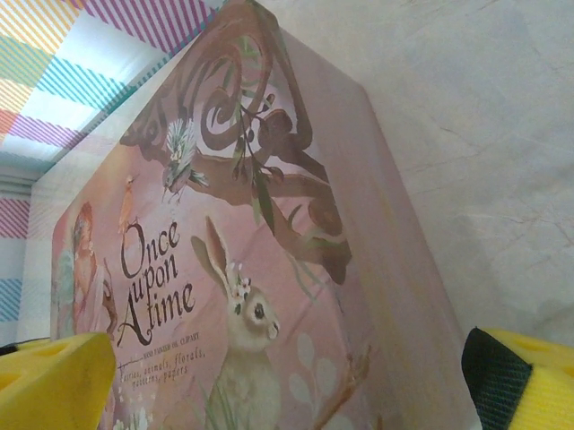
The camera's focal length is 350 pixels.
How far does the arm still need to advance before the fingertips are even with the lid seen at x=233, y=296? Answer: 2.4 centimeters
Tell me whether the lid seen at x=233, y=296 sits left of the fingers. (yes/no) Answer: yes
